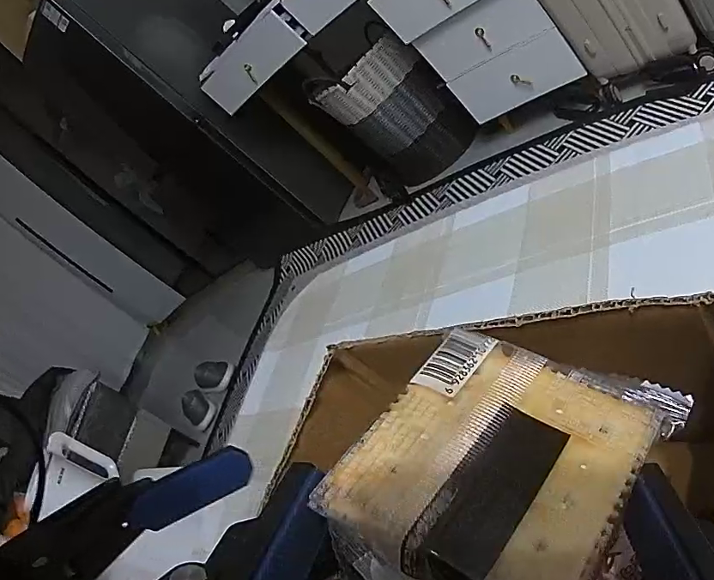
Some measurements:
Compare the depth of the point at 575,65 and the point at 70,379. Which is farther? Return JSON. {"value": "point at 70,379"}
Compare the depth of the point at 169,316 and the point at 257,407. Which is farther? Return JSON. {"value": "point at 169,316"}
Compare the depth of the point at 523,296 and the point at 65,170. Which is farther? Return JSON. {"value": "point at 65,170"}
What's the camera depth reading for the point at 260,113? Answer in meters. Return JSON. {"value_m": 2.00}
What's the straight distance from the point at 70,379 over to the point at 260,113? Answer in meters. Return JSON. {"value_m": 1.36}
How long would a straight line from the point at 575,65 to the point at 169,316 be? Answer in meters. Return JSON. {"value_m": 3.05}
For the log: distance between the point at 65,170 and the point at 257,407? Answer in meters. Return JSON. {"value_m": 2.67}
